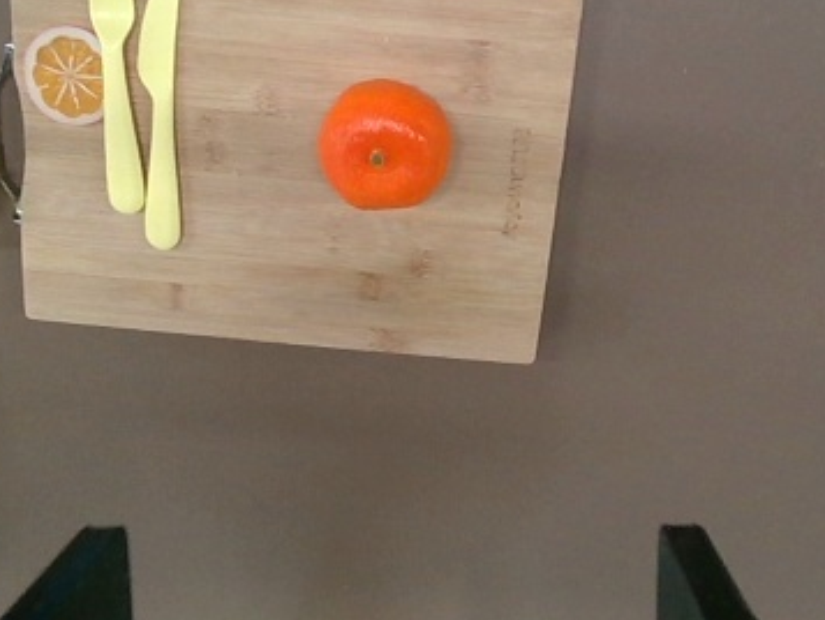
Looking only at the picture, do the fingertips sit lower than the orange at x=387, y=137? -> Yes
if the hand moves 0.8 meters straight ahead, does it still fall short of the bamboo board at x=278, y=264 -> No
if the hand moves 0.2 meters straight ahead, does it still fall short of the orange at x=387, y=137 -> Yes
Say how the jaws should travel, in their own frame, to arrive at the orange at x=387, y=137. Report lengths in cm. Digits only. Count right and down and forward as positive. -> -2.6, -7.1, 32.7
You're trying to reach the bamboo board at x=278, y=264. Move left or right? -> left
